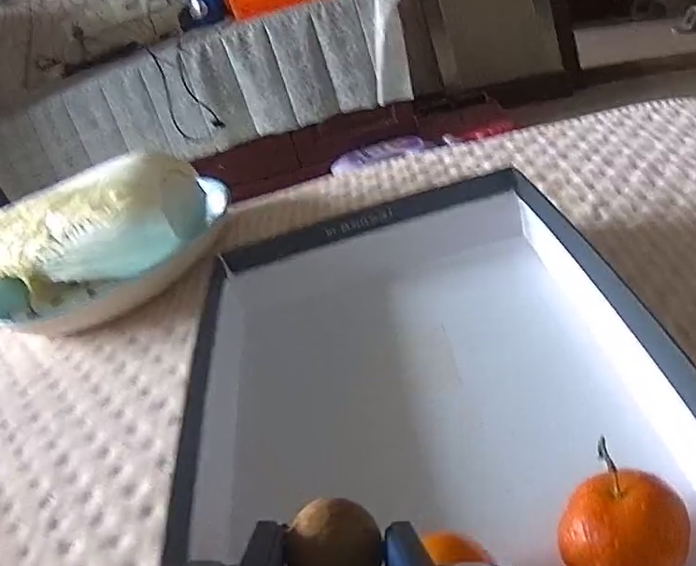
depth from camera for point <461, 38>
2.02m
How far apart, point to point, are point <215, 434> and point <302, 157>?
1.58m
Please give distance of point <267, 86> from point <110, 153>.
0.46m
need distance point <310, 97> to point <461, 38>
0.60m
